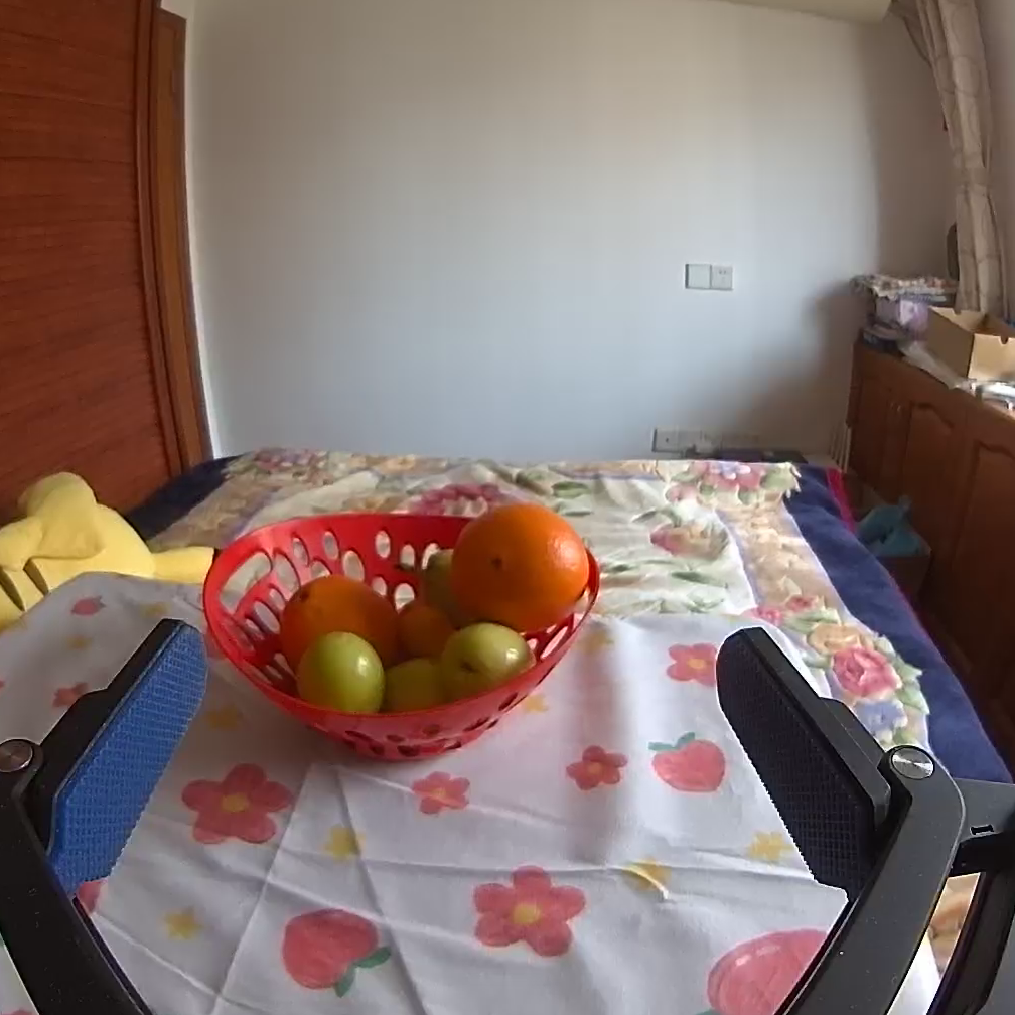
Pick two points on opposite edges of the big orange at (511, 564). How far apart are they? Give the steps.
Real span: about 8.0 cm
Opposite edges: (451, 551), (587, 581)
Apparent span = sqrt((587 - 451)^2 + (581 - 551)^2) = 139 px
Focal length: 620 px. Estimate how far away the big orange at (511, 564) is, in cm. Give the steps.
Distance = focal length * real span / apparent span = 620 * 8.0 / 139 = 35.7 cm
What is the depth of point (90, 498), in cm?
78.1
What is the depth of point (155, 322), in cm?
128.8
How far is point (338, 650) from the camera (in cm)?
32.0
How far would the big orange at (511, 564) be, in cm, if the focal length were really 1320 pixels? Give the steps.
Distance = focal length * real span / apparent span = 1320 * 8.0 / 139 = 76.0 cm
